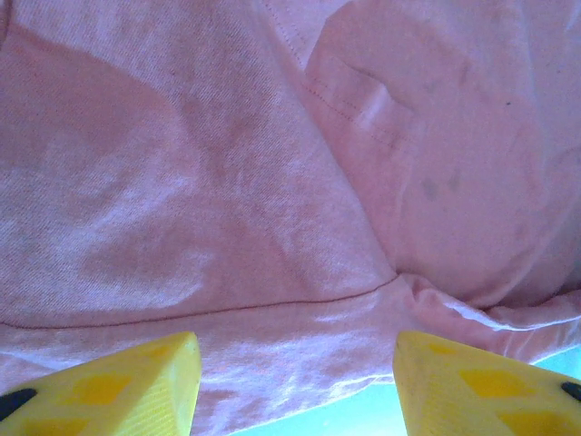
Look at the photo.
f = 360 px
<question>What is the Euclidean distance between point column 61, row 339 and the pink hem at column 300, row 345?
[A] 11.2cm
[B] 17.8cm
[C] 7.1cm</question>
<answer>A</answer>
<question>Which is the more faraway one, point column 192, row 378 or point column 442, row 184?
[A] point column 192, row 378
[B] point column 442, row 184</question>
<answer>B</answer>
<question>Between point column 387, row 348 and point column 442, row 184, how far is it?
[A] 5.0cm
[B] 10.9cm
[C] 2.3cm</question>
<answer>B</answer>
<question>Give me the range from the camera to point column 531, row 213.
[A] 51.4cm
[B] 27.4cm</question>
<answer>B</answer>
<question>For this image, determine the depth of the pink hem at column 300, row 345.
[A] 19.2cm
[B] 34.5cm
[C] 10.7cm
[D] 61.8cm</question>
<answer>A</answer>
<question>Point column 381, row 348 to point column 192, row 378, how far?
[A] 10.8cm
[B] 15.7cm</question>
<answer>B</answer>
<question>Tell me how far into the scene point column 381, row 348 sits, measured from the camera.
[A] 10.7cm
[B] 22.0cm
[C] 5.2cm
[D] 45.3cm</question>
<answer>B</answer>
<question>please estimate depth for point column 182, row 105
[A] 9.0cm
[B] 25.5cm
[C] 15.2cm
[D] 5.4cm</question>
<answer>C</answer>
